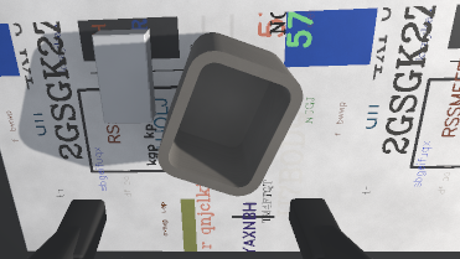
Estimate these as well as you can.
how far forward along the gripper's pointing direction is the box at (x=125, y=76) relative to the finger tips
A. 6.8 cm
B. 14.3 cm
Answer:
B
How far left/right, up/down and in/out from the fingertips is the point at (x=458, y=53)?
A. right: 19.0 cm, up: 0.7 cm, forward: 15.6 cm
B. left: 19.0 cm, up: 0.7 cm, forward: 15.6 cm
Answer:
A
How far across, left or right, is the box from the jaws?
A. right: 4.9 cm
B. left: 4.9 cm
Answer:
B
Relative to my fingertips, how far to the side is the bin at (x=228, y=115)?
A. right: 2.7 cm
B. left: 2.7 cm
Answer:
A
Advance the TCP 30 cm along its approach direction: would it remain short of the bin?
A. No
B. Yes
Answer:
A
